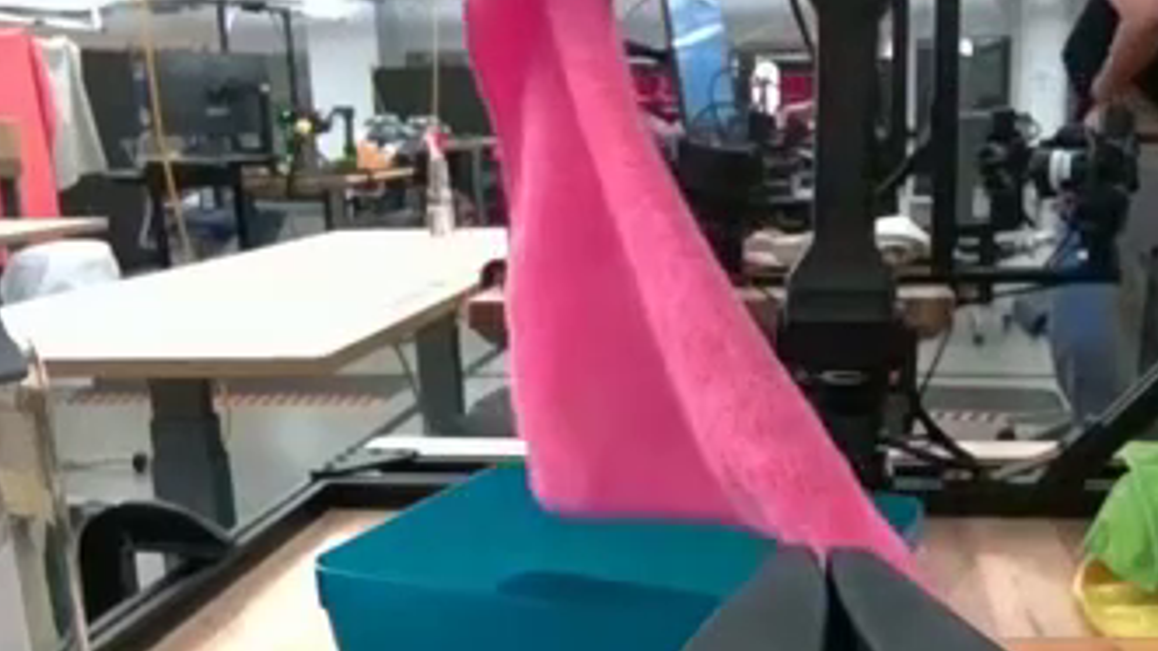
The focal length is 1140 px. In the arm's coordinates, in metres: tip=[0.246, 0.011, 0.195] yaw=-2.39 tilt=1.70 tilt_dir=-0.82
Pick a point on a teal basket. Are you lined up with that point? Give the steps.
Teal basket: at (519, 610)
Spot straight below the gripper: below the image
Error right in the image ≈ -0.102 m
Error up in the image ≈ 0.331 m
Image right, in the arm's axes = (cos(yaw), sin(yaw)) = (cos(-2.39), sin(-2.39)) = (-0.731, -0.683)
Image up, in the arm's axes = (-sin(yaw), cos(yaw)) = (0.683, -0.731)
Move = error right * image right + error up * image up = -0.102 * (-0.731, -0.683) + 0.331 * (0.683, -0.731) = (0.301, -0.172) m
New position = tip + move = (0.246, 0.011) + (0.301, -0.172) = (0.547, -0.161) m
Length of the move = sqrt(0.301^2 + (-0.172)^2) = 0.347 m
Lined up (within 0.02 m)? 0.347 >= 0.02, so no
